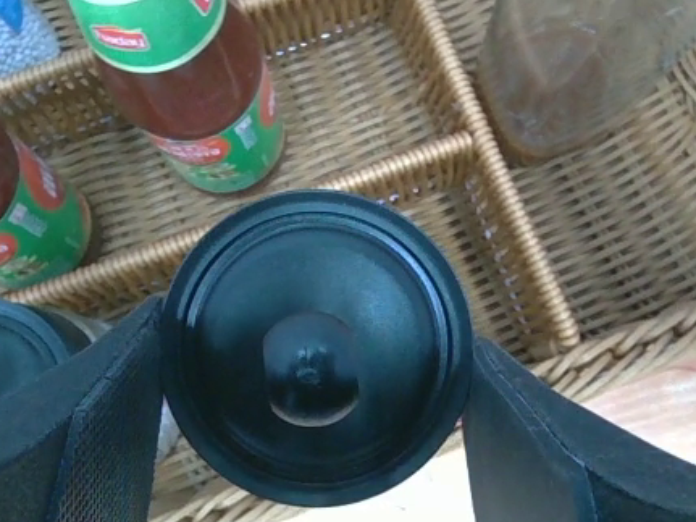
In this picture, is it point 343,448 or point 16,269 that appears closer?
point 343,448

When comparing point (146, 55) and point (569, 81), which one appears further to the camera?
point (569, 81)

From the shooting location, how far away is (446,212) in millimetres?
320

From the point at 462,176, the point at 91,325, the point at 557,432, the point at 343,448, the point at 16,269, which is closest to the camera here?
the point at 557,432

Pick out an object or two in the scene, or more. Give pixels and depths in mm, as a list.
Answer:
- black-lidded jar [315,301]: 127 mm
- brownish cruet [609,10]: 191 mm

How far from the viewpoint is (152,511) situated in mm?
92

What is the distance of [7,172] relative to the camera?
231mm

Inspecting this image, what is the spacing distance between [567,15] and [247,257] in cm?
13.4

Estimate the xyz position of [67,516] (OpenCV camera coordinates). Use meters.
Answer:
(-0.025, 0.023, 0.062)

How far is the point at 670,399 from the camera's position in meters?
0.304

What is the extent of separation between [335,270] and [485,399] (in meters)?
0.035

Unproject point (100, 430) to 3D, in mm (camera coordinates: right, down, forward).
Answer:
(-33, 23, 92)

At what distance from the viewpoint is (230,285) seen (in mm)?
129

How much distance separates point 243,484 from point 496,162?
0.174 metres

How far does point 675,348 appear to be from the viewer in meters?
0.244

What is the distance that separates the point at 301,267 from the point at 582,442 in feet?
0.193

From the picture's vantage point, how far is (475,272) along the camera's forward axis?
0.312 meters

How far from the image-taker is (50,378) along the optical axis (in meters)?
0.100
